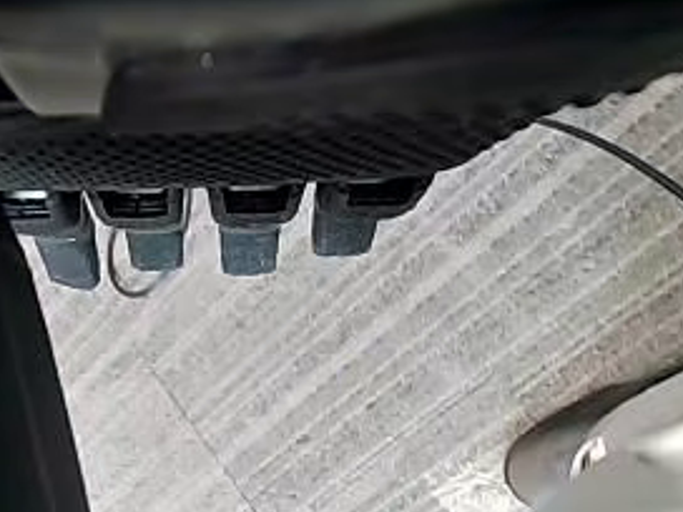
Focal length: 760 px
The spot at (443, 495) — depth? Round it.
About 60 cm

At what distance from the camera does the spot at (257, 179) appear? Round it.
About 11 cm

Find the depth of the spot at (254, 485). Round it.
About 65 cm

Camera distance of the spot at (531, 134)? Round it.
About 63 cm

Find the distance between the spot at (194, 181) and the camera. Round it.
About 10 cm

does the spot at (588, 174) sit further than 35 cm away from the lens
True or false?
True

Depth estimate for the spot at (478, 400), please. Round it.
About 61 cm

